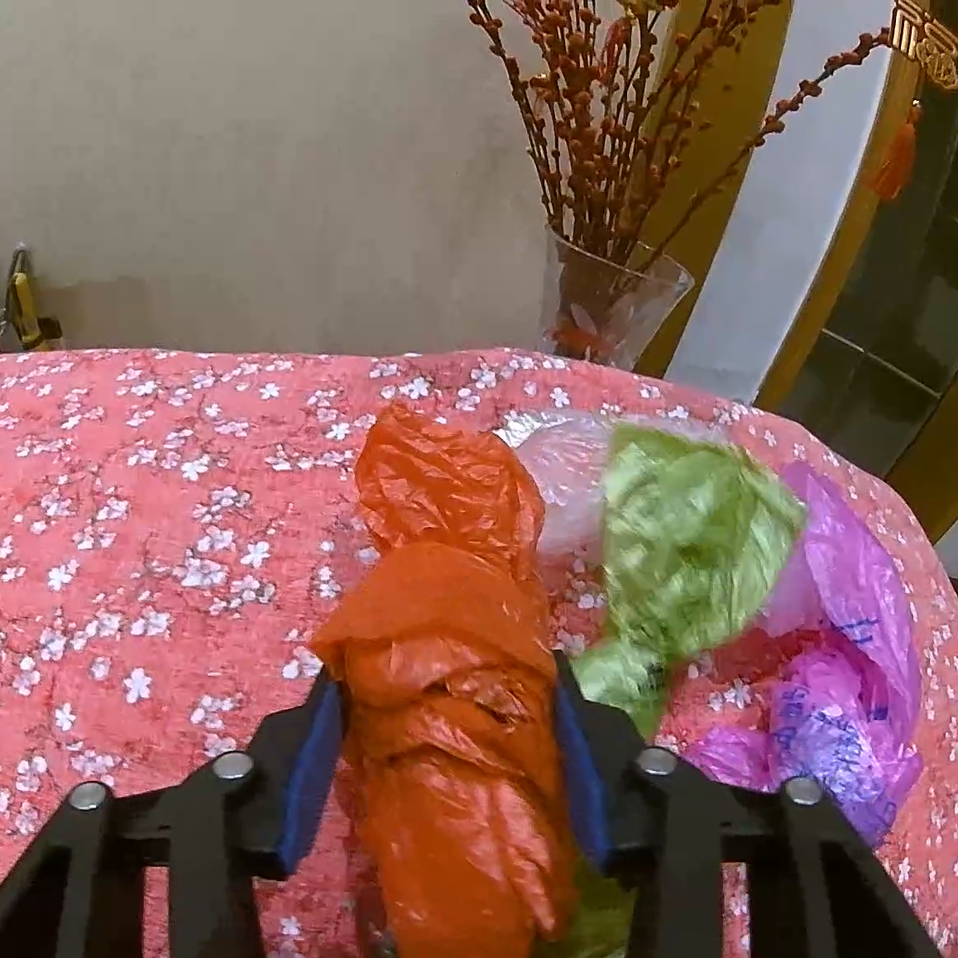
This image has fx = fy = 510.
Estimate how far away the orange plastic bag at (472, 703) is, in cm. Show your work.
True span: about 4.4 cm
Opposite edges: (349, 714), (551, 696)
Span in the image = sqrt((551 - 349)^2 + (714 - 696)^2) = 203 px
Depth = focal length * true span / span in the image = 510 * 4.4 / 203 = 11.1 cm
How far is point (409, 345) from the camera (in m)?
0.790
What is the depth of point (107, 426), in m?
0.191
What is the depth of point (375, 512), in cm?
13.8
